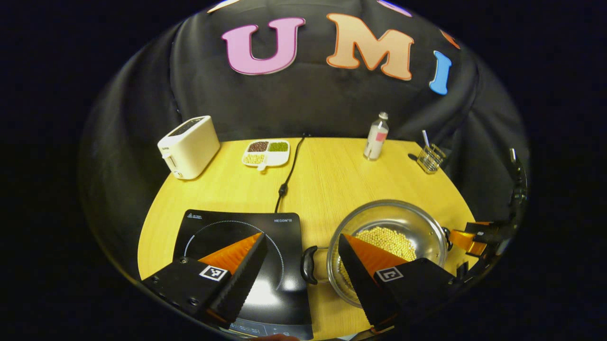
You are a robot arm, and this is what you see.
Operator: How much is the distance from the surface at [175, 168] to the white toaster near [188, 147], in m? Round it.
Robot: It comes to 0.10 m.
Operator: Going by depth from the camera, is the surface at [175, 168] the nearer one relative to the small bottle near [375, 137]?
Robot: yes
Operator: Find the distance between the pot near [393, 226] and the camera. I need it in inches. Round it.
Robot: 11 in from the camera.
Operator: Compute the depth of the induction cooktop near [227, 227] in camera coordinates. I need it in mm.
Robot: It's about 259 mm away.
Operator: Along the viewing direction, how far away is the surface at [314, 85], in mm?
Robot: Close to 443 mm.
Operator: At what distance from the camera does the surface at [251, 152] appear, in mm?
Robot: Maybe 524 mm.
